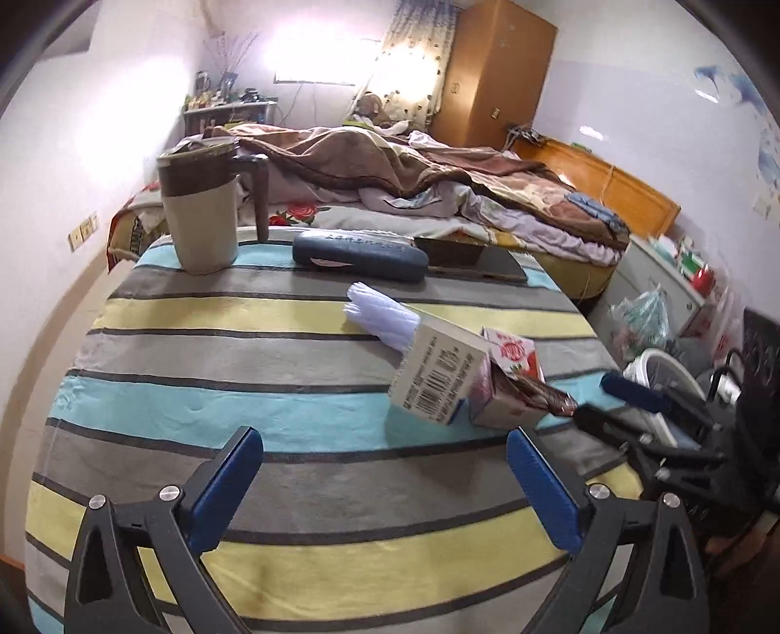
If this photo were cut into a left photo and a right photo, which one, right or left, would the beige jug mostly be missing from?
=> right
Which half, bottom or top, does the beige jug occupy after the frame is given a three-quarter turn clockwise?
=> bottom
